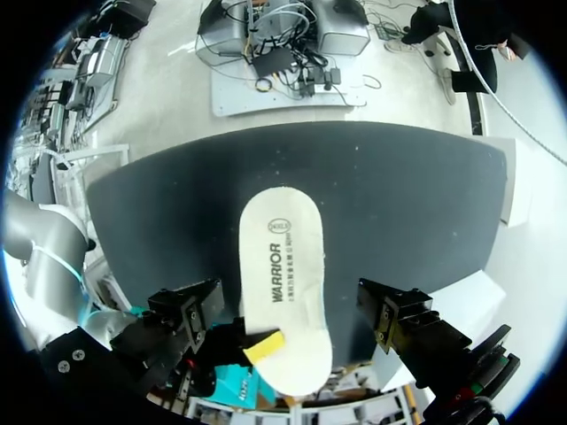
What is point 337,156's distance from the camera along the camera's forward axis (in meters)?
0.258

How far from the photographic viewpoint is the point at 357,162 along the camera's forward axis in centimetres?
25.9

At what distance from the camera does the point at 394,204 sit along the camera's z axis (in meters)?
0.278

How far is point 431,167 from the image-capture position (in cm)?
25.3

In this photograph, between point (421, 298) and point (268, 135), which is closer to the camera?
point (421, 298)

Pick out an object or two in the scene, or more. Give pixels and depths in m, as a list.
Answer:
- insole (282, 266): 0.145 m

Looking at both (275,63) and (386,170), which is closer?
(386,170)

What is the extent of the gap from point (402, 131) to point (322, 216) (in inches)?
7.68

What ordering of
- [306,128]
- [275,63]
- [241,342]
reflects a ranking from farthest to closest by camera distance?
[275,63] → [306,128] → [241,342]

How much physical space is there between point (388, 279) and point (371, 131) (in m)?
0.282

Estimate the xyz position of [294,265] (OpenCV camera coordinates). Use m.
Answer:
(0.004, 0.037, 0.145)

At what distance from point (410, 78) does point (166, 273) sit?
1510 millimetres

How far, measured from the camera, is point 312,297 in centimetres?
14.6

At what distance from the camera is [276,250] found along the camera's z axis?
0.144 m

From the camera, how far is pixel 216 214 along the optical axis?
29.3cm

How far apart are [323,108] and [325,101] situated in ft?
0.269

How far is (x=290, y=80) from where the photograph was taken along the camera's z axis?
0.741 m

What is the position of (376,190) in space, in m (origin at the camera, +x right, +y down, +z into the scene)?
(0.139, -0.043, 0.272)
